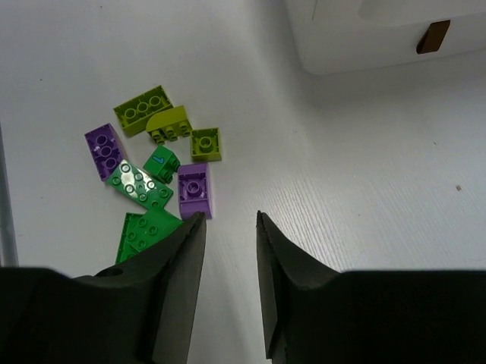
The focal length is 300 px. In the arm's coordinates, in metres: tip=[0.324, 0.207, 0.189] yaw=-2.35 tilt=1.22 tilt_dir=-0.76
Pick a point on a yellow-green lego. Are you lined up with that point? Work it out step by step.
Yellow-green lego: pixel (134, 113)
Spot straight below the gripper: (242, 255)
Gap right in the image ≈ -0.131 m
Gap up in the image ≈ 0.163 m
Image right, in the arm's axes = (cos(yaw), sin(yaw)) = (cos(-2.35), sin(-2.35)) = (-0.703, -0.711)
Image up, in the arm's axes = (-sin(yaw), cos(yaw)) = (0.711, -0.703)
Move = gap right * image right + gap up * image up = -0.131 * (-0.703, -0.711) + 0.163 * (0.711, -0.703) = (0.208, -0.021) m
Goal = tip + move = (0.324, 0.207) + (0.208, -0.021) = (0.532, 0.186) m
Length of the move = sqrt(0.208^2 + (-0.021)^2) = 0.209 m
Lined up (within 0.02 m)? 0.209 >= 0.02, so no
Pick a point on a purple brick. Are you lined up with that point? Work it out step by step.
Purple brick: pixel (107, 151)
Spot straight below the gripper: (242, 255)
Gap right in the image ≈ -0.156 m
Gap up in the image ≈ 0.115 m
Image right, in the arm's axes = (cos(yaw), sin(yaw)) = (cos(-2.35), sin(-2.35)) = (-0.703, -0.711)
Image up, in the arm's axes = (-sin(yaw), cos(yaw)) = (0.711, -0.703)
Move = gap right * image right + gap up * image up = -0.156 * (-0.703, -0.711) + 0.115 * (0.711, -0.703) = (0.191, 0.030) m
Goal = tip + move = (0.324, 0.207) + (0.191, 0.030) = (0.515, 0.237) m
Length of the move = sqrt(0.191^2 + 0.030^2) = 0.193 m
Lined up (within 0.02 m)? 0.193 >= 0.02, so no
